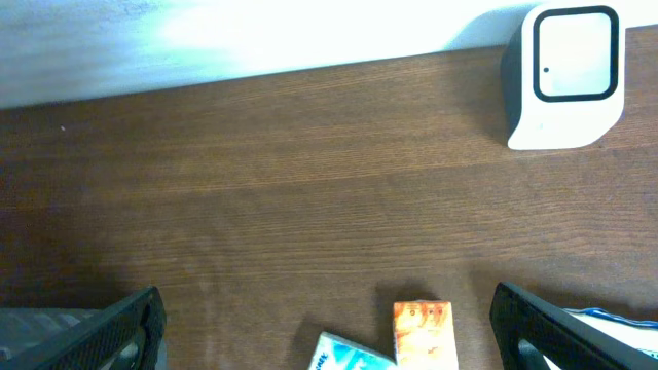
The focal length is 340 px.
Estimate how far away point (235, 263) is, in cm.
37.0
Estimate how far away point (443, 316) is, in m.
0.305
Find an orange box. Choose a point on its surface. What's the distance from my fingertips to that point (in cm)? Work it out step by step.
Where the fingertips would meet: pixel (327, 303), depth ≈ 9.5 cm
Orange box: pixel (426, 348), depth ≈ 29.9 cm
Forward = object depth - fingertip depth = 29.9 - 9.5 = 20.4 cm
Right of the fingertips ≈ 8.7 cm
Down from the fingertips ≈ 11.3 cm
Distance = √(forward² + right² + down²) = √(20.4² + 8.7² + 11.3²) = 24.9 cm
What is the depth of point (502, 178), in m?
0.363
